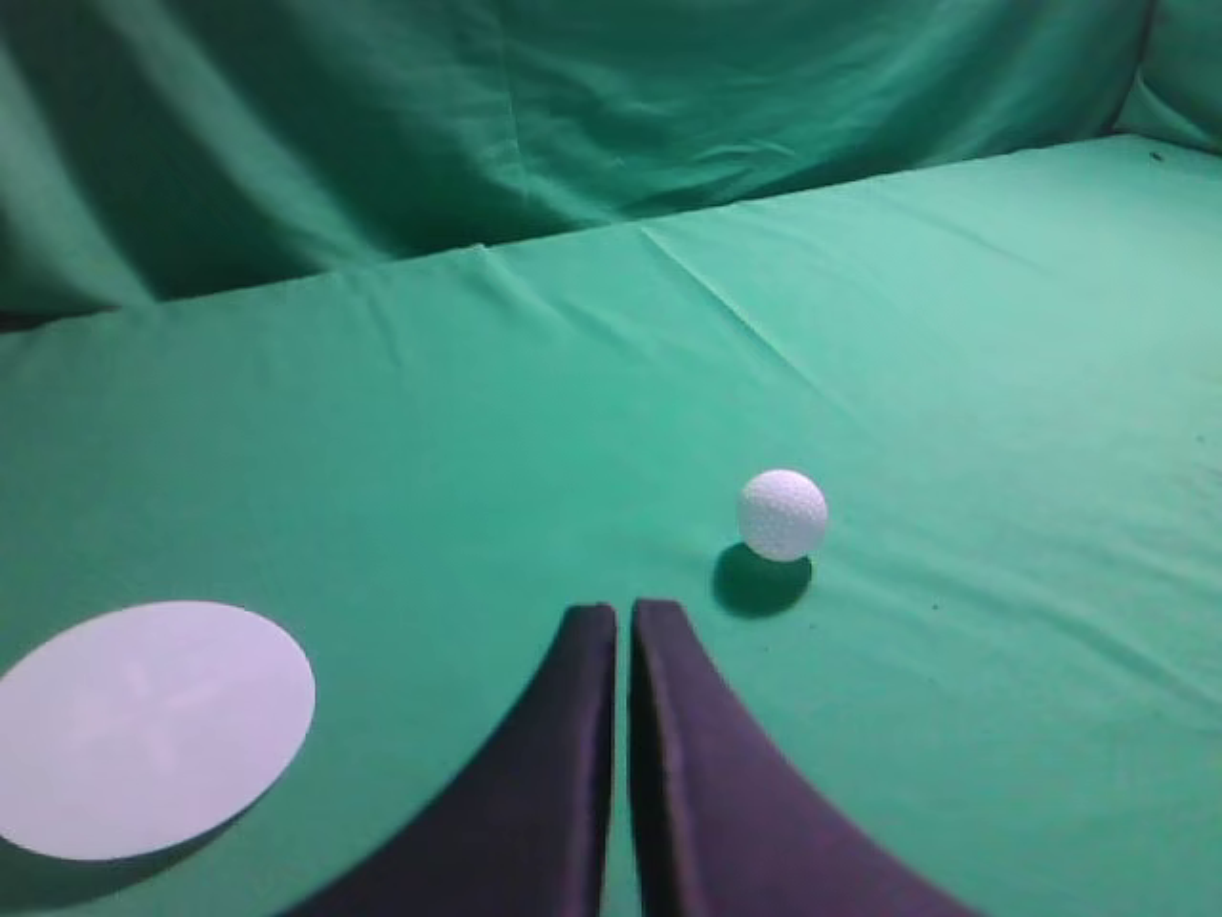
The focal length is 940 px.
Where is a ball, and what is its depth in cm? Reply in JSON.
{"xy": [783, 507], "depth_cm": 39.8}
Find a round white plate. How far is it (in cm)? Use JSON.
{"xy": [155, 717], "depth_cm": 35.2}
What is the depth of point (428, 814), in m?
0.073
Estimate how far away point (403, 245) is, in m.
0.753
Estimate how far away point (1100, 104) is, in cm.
91.3
